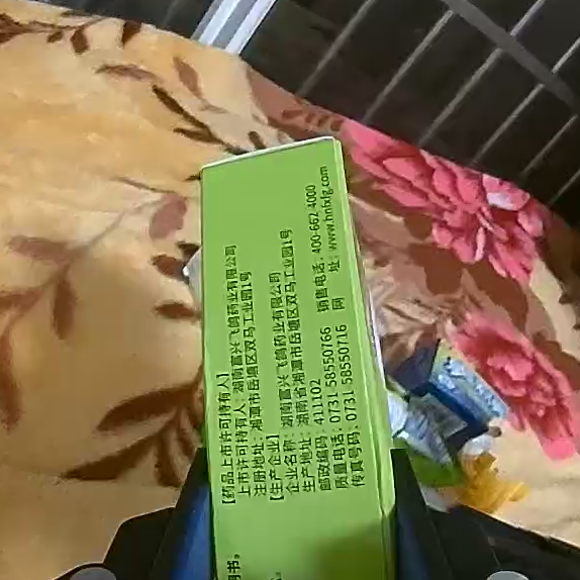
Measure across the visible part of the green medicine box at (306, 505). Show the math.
Actual span ≈ 3.2 cm
Edge pixels: (212, 513), (395, 499)
Span in the image = √((395 − 212)² + (513 − 499)²) = 184 px
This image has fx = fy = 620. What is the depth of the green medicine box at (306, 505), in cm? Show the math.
Distance = focal length × actual span / span in the image = 620 × 3.2 / 184 = 10.8 cm
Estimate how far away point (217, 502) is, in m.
0.106
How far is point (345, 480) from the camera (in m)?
0.103
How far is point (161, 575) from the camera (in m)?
0.080
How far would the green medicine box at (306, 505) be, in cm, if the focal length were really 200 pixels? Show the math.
Distance = focal length × actual span / span in the image = 200 × 3.2 / 184 = 3.5 cm
